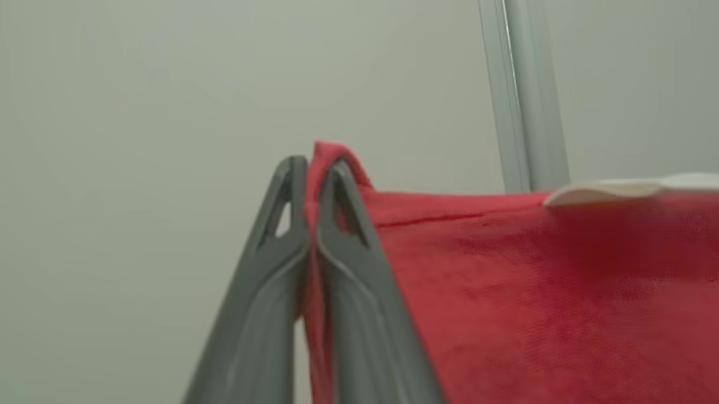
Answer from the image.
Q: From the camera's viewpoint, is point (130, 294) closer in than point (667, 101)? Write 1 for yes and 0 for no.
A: 1
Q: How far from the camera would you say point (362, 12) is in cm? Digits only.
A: 49.7
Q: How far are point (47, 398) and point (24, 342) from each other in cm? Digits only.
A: 5.2
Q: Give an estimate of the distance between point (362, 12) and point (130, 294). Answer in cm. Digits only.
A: 35.2
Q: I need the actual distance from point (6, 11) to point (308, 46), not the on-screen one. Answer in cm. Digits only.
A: 28.7
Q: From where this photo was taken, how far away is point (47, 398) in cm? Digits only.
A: 42.7
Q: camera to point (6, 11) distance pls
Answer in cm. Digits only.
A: 42.1
